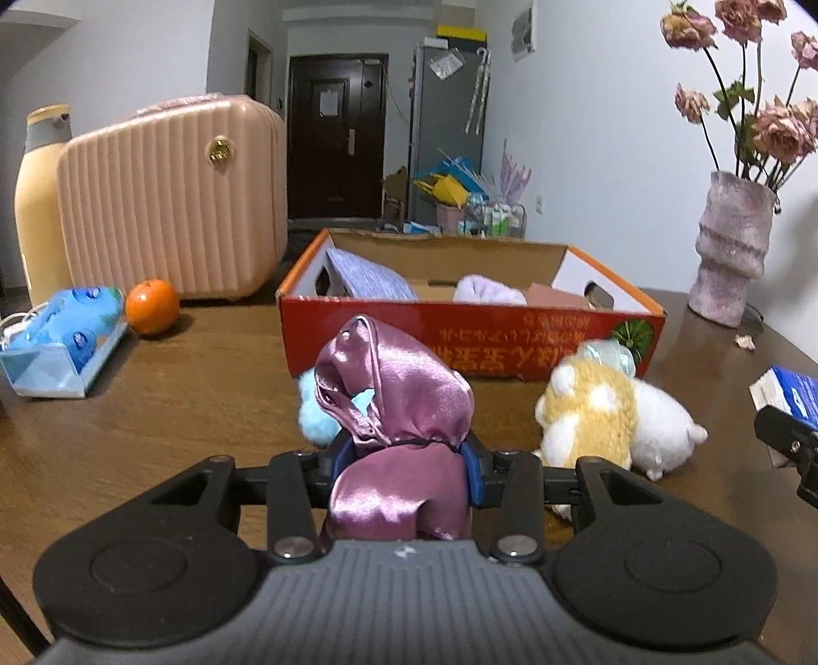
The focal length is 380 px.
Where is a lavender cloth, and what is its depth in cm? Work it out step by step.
Pixel: (475, 287)
Opposite edges: (456, 288), (520, 291)
Size in pixels = sqrt((520 - 456)^2 + (291 - 288)^2) = 64 px
Physical size: about 5.9 cm
Depth = focal length * physical size / size in pixels = 380 * 5.9 / 64 = 35.0 cm
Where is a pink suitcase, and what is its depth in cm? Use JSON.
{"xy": [177, 192], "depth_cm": 33.5}
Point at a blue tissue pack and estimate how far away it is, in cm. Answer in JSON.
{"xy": [86, 329], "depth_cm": 25.0}
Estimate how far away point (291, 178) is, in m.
4.21
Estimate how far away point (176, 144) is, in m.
0.31
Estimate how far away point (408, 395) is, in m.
0.13
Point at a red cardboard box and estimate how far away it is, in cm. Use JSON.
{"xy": [481, 340], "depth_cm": 28.4}
